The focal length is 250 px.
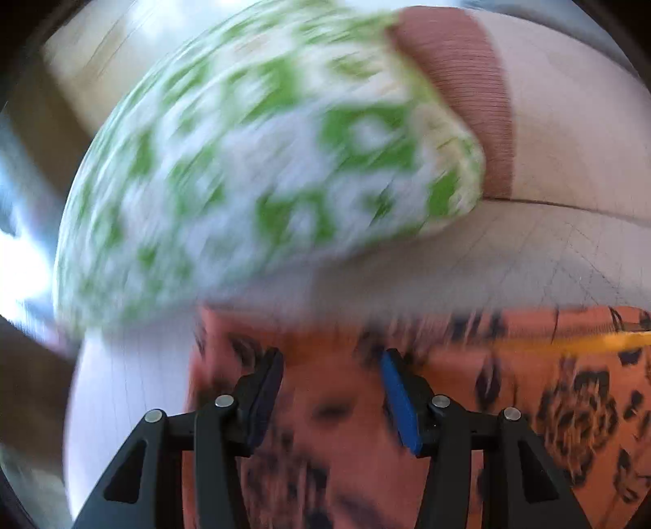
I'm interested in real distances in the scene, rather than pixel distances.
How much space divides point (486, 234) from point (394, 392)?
13.1cm

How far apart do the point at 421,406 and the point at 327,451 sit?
53mm

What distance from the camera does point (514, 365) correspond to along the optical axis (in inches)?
3.64

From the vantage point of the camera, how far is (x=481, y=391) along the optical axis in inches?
3.70

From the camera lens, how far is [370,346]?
130 mm

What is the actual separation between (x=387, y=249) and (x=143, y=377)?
0.228 m

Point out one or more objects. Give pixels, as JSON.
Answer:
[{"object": "reddish-brown ribbed cloth", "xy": [468, 93]}, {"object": "garment", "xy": [529, 386]}, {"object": "pillow", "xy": [252, 162]}]

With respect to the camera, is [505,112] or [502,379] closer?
[502,379]

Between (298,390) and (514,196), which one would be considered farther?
(514,196)

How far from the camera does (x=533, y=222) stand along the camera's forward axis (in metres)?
0.144

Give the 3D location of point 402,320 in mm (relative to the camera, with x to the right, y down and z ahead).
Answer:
(40, 19, 133)

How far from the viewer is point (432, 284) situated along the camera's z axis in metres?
0.142

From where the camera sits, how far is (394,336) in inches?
5.07

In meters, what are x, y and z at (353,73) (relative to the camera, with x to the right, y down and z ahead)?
(0.009, -0.086, 0.074)

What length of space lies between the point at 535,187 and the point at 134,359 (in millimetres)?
411

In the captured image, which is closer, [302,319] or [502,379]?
[502,379]

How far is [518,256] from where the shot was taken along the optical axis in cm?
13.4

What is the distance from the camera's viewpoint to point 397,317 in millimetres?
136
